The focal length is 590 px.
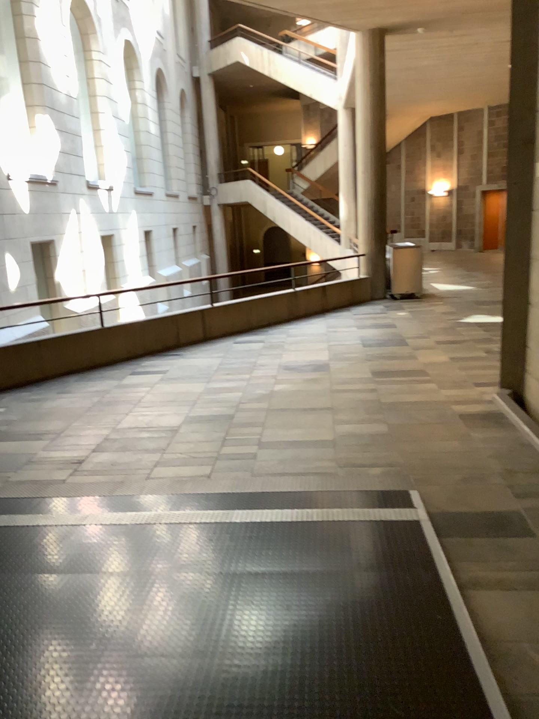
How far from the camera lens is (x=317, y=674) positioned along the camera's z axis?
2176 millimetres

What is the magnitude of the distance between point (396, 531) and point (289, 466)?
1.16 m

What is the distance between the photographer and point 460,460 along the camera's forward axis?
13.6 feet

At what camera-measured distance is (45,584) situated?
9.53ft

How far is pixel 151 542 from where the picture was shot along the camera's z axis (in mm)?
3273

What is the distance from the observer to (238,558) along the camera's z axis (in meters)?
3.04

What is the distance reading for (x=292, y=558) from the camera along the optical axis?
300 centimetres

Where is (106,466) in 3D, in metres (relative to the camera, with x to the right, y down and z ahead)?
(-1.20, 0.85, 4.42)

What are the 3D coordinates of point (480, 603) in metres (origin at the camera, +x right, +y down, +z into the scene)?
(0.96, 1.14, 2.68)

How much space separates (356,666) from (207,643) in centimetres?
60

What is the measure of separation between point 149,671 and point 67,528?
1.49 meters

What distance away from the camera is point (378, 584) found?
273cm

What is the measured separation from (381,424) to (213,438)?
140 centimetres

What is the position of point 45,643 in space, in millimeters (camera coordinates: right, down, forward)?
(-911, 1189, 2422)

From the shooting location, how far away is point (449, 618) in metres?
2.46

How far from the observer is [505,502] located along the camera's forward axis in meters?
3.57

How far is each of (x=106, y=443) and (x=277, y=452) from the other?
4.75 feet
